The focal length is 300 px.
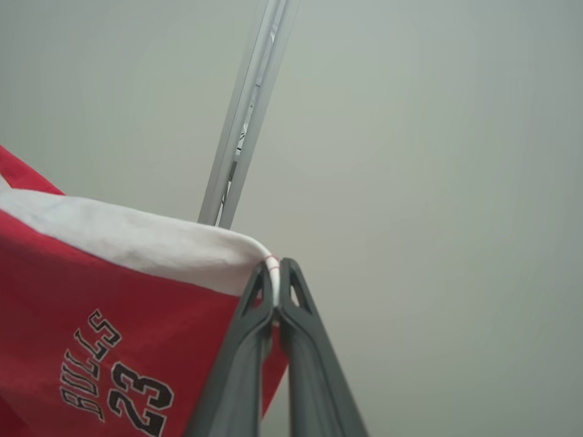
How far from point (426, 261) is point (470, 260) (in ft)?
0.24

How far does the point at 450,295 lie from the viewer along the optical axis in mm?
562

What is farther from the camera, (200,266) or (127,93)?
(127,93)

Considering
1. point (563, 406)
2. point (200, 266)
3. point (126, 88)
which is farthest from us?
point (126, 88)

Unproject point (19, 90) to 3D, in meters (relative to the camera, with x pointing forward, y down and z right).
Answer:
(0.760, -0.345, -0.727)

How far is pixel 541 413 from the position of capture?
0.52 m

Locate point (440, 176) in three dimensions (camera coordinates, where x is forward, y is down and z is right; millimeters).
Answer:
(566, -75, 270)

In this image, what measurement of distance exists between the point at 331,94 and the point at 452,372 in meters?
0.58

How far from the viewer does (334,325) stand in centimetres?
60.3

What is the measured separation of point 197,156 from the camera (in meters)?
0.66

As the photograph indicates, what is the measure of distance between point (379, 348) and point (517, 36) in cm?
59.9

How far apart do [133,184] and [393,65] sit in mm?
605

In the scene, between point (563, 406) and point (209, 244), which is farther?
point (563, 406)

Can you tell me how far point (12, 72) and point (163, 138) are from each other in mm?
519

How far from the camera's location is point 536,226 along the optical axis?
530mm

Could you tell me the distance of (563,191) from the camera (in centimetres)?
51.7

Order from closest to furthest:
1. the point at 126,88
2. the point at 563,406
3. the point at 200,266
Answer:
the point at 200,266, the point at 563,406, the point at 126,88

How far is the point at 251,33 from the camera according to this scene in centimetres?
62.6

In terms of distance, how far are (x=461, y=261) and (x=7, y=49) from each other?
4.038ft

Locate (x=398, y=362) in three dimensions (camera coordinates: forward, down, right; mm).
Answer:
(578, 284, 209)

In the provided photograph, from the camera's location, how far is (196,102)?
662 mm

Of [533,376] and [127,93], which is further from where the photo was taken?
[127,93]

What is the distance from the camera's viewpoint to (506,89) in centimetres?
53.2
